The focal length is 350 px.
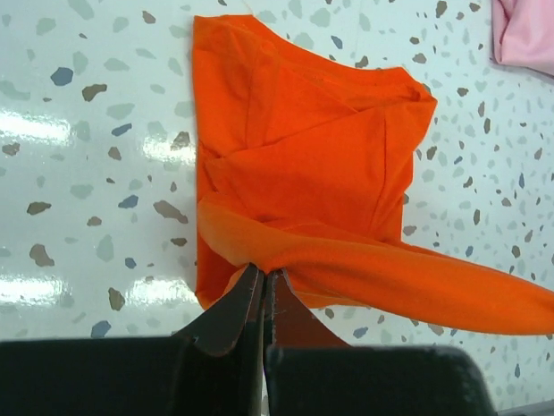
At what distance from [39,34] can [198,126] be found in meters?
0.127

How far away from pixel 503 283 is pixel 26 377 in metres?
0.204

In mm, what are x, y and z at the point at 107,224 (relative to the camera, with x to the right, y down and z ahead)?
(-134, 13, 277)

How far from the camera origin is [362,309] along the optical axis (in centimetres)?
37.7

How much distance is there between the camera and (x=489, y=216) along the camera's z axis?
452 mm

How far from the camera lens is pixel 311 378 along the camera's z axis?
32mm

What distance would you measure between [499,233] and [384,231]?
0.209 metres

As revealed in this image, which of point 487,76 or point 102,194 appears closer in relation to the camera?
point 102,194

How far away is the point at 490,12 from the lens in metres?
0.436

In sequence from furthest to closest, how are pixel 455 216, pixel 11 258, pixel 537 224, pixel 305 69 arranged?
pixel 537 224
pixel 455 216
pixel 305 69
pixel 11 258

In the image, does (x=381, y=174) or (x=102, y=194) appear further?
(x=381, y=174)

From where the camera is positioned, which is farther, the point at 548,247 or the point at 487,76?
the point at 548,247

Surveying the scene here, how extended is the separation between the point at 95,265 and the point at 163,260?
5.1 centimetres

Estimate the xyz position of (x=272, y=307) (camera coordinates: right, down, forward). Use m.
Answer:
(-0.001, 0.027, 0.094)

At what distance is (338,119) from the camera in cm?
34.4

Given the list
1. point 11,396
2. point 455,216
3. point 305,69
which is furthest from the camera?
point 455,216

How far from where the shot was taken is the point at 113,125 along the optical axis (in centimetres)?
27.6

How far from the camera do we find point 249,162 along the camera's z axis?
0.992 feet

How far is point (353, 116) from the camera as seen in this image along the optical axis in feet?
1.143

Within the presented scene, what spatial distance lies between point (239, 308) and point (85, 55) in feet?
0.860

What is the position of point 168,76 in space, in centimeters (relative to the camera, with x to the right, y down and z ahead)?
(-9.0, -10.9, 29.0)

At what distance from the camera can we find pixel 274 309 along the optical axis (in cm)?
9.1

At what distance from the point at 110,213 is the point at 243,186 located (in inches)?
4.28
